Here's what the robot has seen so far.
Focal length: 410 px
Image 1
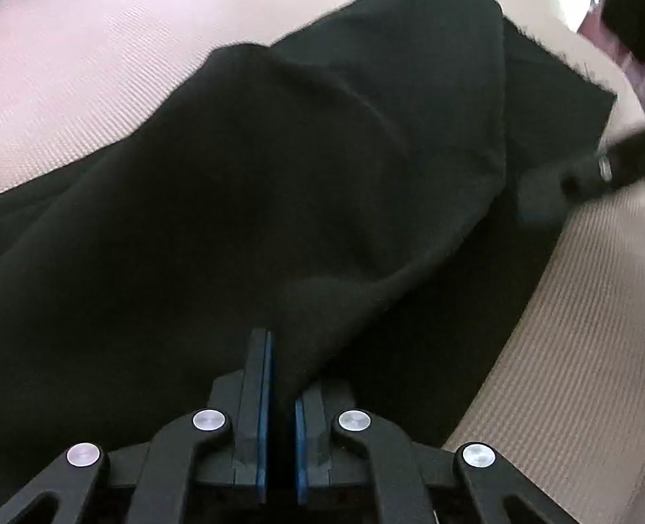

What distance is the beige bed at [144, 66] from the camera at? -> Roughly 9.1 inches from the viewpoint.
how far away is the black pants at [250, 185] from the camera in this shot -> The depth is 6.3 inches.
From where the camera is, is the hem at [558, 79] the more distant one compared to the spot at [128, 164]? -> yep
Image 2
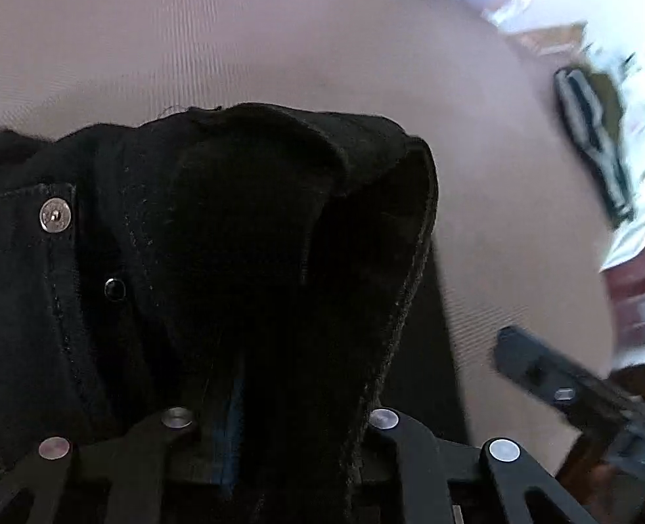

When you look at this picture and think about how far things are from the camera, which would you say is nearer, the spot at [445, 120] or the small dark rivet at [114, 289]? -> The small dark rivet at [114, 289], I think.
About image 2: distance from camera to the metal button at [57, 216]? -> The metal button at [57, 216] sits about 4.5 inches away.
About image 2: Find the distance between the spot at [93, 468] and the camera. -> Maybe 2.5 inches.
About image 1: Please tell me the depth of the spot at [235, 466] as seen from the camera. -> 2.6 inches, roughly.
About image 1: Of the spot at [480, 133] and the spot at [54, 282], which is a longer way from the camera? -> That would be the spot at [480, 133].
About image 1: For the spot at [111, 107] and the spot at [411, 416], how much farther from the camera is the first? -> Just about 2.8 inches.
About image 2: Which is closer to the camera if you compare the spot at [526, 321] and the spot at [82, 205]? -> It's the spot at [82, 205].
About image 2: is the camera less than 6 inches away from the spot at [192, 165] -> yep
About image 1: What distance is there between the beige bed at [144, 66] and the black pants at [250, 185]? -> Close to 6.0 inches.
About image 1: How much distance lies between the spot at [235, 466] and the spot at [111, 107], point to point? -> Estimated: 8.9 inches.
